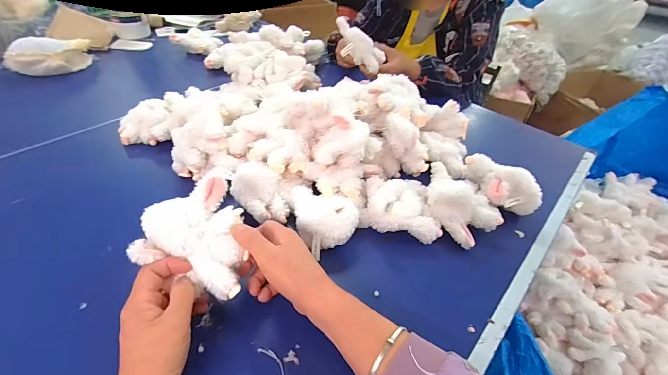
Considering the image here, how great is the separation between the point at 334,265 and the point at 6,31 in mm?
1026

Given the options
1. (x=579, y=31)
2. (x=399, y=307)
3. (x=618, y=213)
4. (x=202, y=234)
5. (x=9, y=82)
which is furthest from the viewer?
(x=579, y=31)

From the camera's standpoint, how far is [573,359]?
766mm

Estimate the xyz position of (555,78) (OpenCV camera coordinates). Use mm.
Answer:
(947, -466, 1423)

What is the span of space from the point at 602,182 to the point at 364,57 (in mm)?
951

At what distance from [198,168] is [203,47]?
534mm

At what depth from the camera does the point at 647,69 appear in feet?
5.118

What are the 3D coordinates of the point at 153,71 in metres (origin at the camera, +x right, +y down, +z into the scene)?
(-0.479, -0.308, 0.868)

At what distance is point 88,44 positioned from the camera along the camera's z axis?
32.46 inches

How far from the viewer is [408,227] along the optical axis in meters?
0.469

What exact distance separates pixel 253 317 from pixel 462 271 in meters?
0.283

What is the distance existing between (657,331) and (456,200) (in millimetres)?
771

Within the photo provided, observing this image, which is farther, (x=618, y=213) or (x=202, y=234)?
(x=618, y=213)

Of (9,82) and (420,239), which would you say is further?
(9,82)

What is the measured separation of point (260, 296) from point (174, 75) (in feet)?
2.369

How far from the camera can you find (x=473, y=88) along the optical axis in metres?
1.091

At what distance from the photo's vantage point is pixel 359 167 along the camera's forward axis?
1.762ft

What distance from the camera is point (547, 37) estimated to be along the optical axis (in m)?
1.472

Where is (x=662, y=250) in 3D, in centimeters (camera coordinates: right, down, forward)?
(95.0, 18.1, 97.0)

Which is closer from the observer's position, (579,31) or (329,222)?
(329,222)

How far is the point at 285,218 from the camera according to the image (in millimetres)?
474

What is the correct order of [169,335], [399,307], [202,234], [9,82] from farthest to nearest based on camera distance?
[9,82] → [399,307] → [202,234] → [169,335]

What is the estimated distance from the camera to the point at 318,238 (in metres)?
0.447
